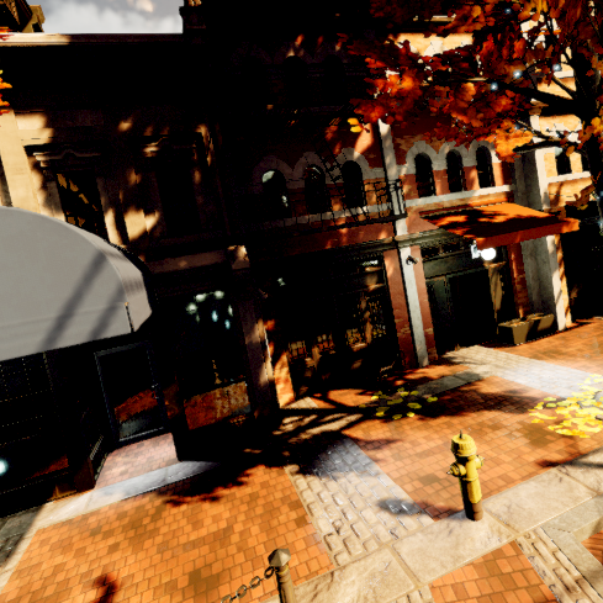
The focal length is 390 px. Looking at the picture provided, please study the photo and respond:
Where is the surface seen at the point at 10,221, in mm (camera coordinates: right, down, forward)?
(-2390, -673, 3347)

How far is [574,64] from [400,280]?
5737 millimetres

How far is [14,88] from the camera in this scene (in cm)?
648

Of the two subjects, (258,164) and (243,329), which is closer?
(243,329)

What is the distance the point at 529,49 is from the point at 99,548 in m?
9.01

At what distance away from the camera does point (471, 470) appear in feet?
14.8

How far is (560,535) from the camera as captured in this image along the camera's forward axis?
162 inches

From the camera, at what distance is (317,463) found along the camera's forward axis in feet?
21.5

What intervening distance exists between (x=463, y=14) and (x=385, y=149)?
3641 mm

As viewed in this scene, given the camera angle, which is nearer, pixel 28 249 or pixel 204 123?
pixel 28 249

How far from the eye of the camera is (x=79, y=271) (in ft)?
11.5

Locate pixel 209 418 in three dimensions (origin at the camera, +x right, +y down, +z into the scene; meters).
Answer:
(-1.76, 2.24, 7.84)

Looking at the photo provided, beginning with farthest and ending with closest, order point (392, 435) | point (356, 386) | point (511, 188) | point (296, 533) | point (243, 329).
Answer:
point (511, 188), point (356, 386), point (243, 329), point (392, 435), point (296, 533)

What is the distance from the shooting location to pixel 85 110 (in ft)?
22.6

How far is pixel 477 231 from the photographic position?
881 centimetres

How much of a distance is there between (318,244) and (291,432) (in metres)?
4.21

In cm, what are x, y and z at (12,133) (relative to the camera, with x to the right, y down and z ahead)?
(-471, -277, 657)

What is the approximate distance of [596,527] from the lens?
13.9 ft

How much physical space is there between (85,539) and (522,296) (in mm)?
11323

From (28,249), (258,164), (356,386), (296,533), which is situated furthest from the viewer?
(356,386)

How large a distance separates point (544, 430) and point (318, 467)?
142 inches

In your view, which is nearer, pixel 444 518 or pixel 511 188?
pixel 444 518

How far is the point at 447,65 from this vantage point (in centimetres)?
535
